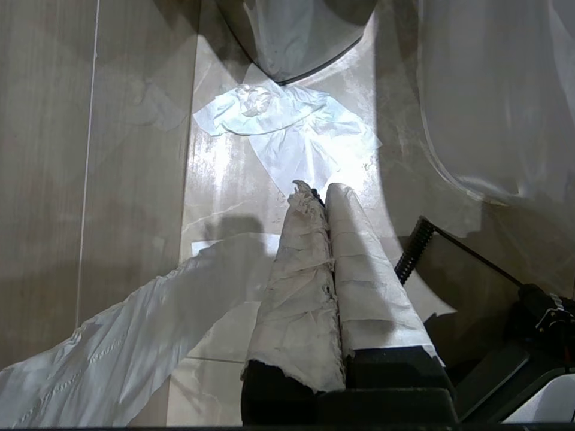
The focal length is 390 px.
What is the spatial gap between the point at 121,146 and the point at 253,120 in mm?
230

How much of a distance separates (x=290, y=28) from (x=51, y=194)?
342 mm

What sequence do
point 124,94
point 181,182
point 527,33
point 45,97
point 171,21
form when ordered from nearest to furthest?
point 45,97 < point 527,33 < point 124,94 < point 171,21 < point 181,182

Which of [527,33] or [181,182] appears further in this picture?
[181,182]

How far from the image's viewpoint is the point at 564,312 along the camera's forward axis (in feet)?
1.296

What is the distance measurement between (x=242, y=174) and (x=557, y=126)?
0.378 metres

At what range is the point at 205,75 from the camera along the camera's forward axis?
1.807 ft

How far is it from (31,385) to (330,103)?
0.509 m

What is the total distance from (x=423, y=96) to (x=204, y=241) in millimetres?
367

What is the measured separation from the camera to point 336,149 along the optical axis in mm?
550

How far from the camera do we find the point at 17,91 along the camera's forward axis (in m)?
0.216

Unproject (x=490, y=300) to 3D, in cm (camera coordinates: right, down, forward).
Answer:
(29.0, 12.1, 55.3)

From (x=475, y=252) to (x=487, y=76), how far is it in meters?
0.248

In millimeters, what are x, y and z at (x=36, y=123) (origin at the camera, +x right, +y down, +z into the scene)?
(-150, -55, 234)

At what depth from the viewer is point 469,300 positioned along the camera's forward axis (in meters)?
0.556

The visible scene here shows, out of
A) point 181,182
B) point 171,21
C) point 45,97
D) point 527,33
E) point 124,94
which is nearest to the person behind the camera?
point 45,97

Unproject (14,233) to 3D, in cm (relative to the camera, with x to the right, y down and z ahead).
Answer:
(-15.9, 1.1, 22.6)

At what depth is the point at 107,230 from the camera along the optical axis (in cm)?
34.1

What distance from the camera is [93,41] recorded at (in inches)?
11.23

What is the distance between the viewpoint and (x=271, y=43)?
18.92 inches

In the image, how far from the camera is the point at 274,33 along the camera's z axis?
475 millimetres

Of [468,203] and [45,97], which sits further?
[468,203]
